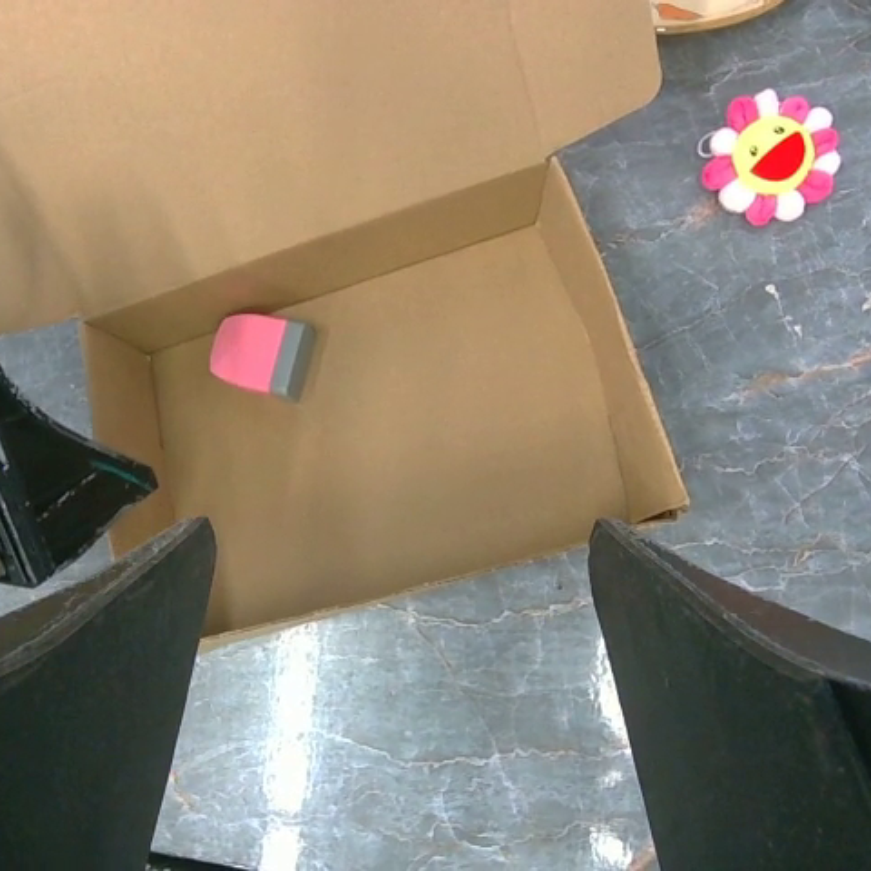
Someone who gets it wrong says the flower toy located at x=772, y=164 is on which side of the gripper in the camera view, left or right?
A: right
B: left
B
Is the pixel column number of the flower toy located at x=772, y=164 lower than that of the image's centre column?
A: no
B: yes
A
